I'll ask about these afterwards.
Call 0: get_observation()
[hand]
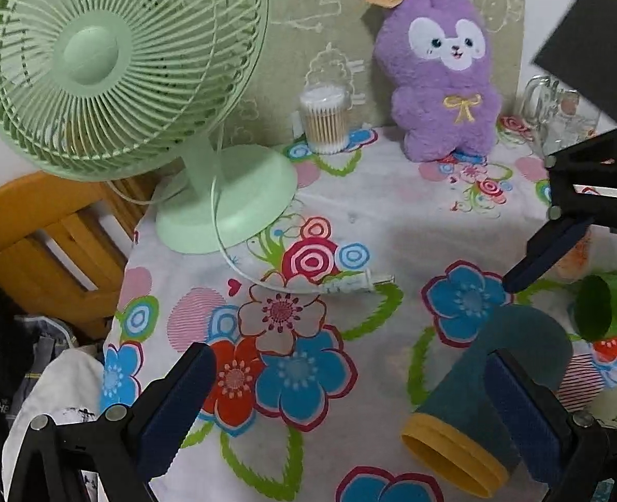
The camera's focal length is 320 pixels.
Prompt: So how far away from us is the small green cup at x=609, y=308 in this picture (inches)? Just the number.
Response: 5.5

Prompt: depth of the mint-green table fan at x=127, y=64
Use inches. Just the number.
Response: 5.3

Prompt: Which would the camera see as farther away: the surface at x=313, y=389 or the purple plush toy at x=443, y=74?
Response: purple plush toy at x=443, y=74

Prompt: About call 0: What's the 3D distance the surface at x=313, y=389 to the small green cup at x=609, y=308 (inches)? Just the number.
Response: 8.5

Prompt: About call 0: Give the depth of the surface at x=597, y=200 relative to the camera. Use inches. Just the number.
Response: 3.6

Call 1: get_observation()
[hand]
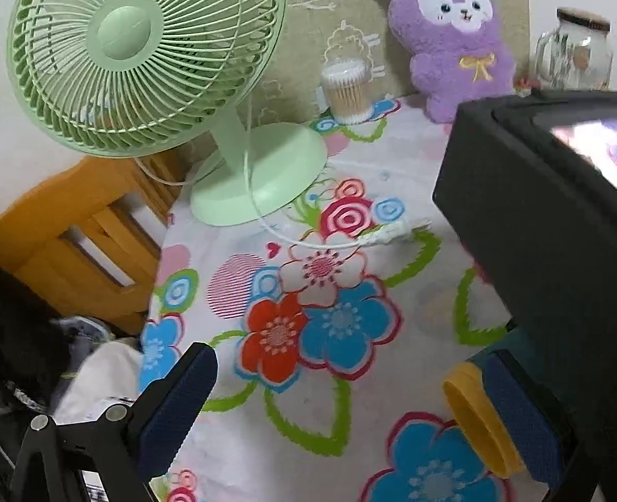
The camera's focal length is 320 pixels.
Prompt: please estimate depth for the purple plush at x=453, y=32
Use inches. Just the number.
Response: 9.9

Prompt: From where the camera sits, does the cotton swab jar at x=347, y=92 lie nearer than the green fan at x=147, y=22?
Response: no

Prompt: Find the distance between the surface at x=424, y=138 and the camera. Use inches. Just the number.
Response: 12.5

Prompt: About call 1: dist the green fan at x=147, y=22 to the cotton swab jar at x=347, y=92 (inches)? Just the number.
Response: 10.2

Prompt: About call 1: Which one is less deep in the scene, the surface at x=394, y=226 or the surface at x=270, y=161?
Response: surface at x=394, y=226

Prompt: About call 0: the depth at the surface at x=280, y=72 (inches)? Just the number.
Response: 13.5

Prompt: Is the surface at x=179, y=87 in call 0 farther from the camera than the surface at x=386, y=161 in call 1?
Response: no

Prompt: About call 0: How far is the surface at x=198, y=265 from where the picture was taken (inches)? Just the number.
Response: 11.6

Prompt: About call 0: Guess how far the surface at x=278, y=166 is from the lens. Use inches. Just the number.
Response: 13.6

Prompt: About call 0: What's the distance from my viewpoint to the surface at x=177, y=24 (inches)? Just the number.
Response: 5.2

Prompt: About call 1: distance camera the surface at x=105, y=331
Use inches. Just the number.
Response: 25.2

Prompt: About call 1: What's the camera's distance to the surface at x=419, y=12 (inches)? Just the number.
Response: 10.0

